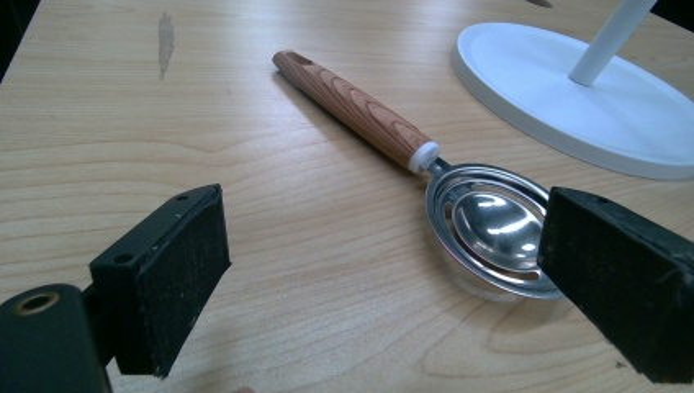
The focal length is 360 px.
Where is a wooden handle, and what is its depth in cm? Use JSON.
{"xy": [365, 115], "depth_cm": 18.4}
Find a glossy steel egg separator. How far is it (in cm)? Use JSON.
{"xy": [485, 202], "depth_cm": 15.9}
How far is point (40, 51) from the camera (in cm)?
19.5
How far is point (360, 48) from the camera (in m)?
0.27
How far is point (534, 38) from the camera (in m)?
0.34
